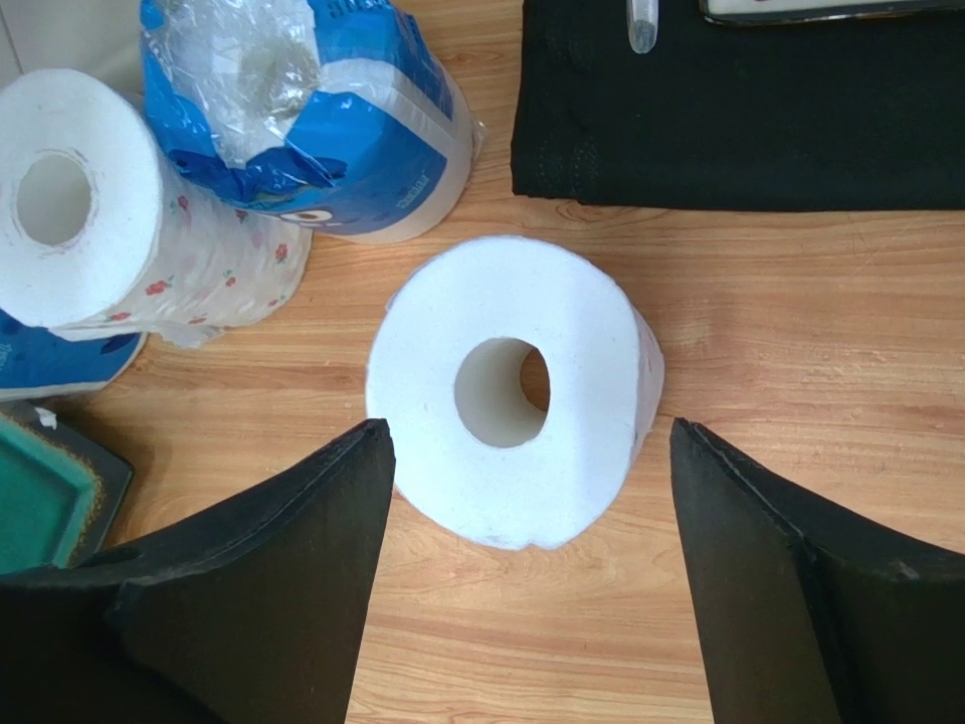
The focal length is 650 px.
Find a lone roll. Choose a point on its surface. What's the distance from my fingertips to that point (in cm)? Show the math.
Where the fingertips would meet: at (527, 434), depth ≈ 14.9 cm
Lone roll: at (575, 333), depth ≈ 22.7 cm
Forward = object depth - fingertip depth = 22.7 - 14.9 = 7.8 cm
Right of the fingertips ≈ 1.6 cm
Down from the fingertips ≈ -2.6 cm
Distance = √(forward² + right² + down²) = √(7.8² + 1.6² + (-2.6)²) = 8.4 cm
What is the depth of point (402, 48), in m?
0.253
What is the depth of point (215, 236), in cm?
29.6
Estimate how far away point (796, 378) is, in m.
0.320
